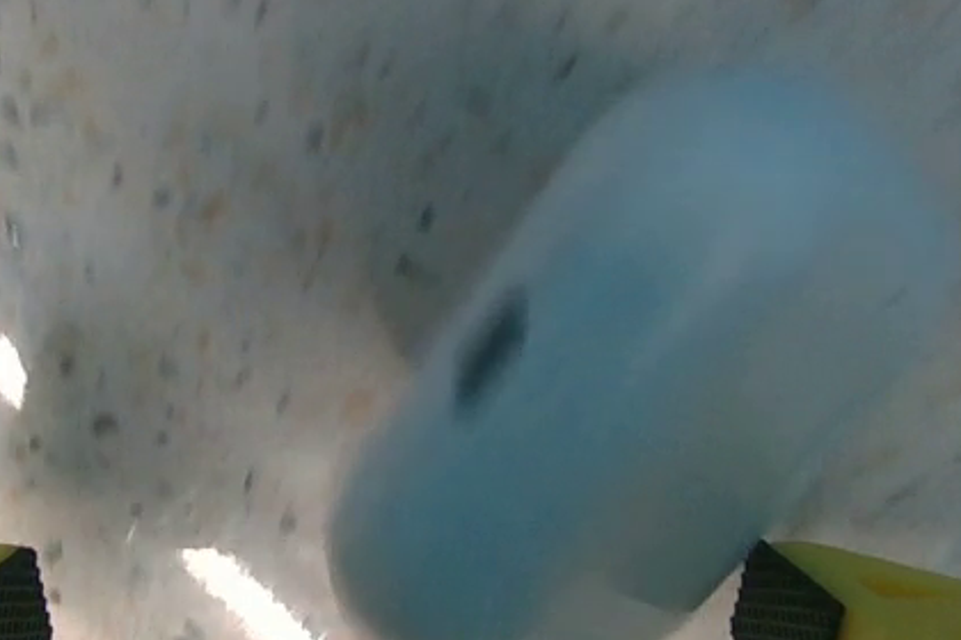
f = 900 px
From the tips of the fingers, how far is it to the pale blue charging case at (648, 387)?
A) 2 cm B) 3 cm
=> B
